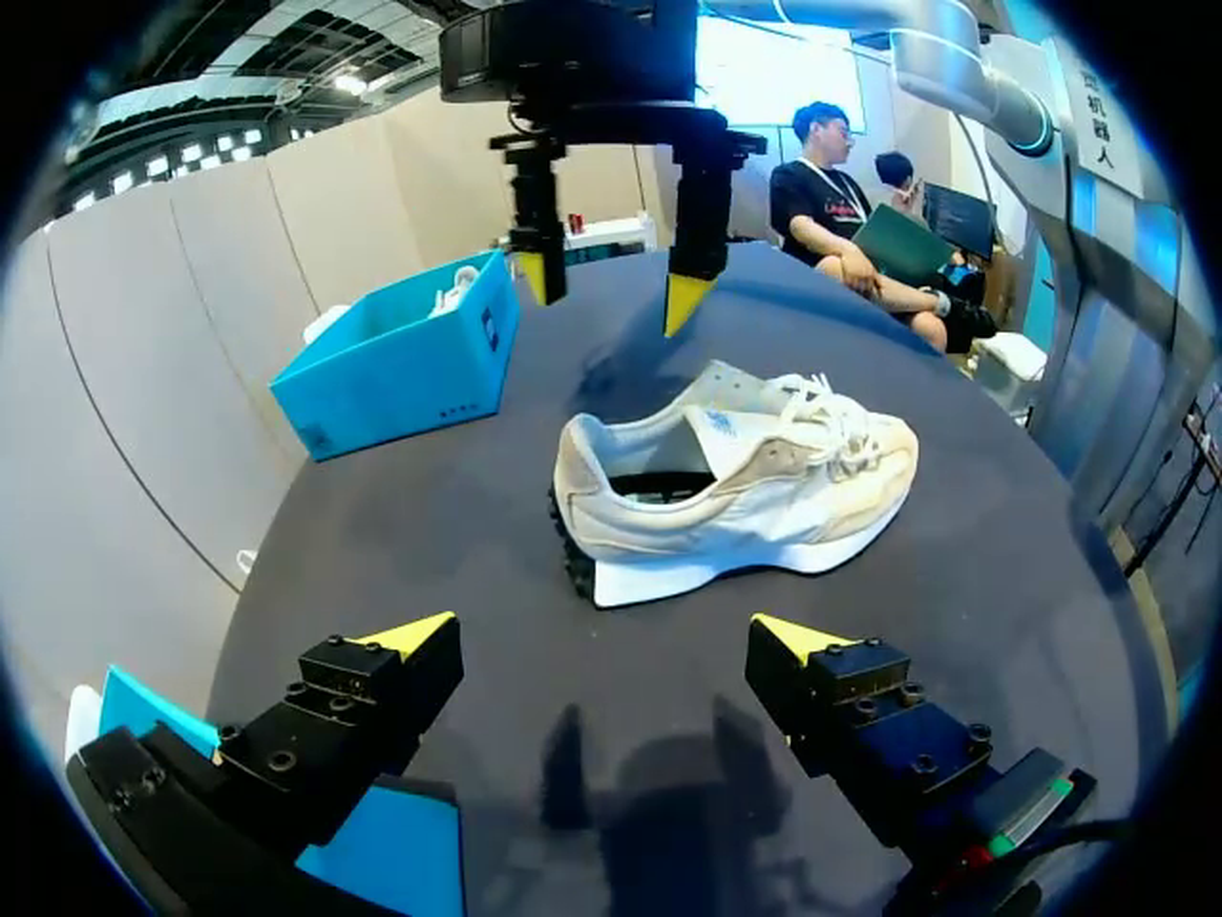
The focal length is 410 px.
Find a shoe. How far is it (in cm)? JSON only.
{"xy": [753, 472], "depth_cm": 20.6}
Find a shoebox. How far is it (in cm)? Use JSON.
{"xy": [405, 367], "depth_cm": 41.2}
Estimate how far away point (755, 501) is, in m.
0.215
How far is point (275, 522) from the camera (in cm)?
40.1
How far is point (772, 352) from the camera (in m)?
0.482
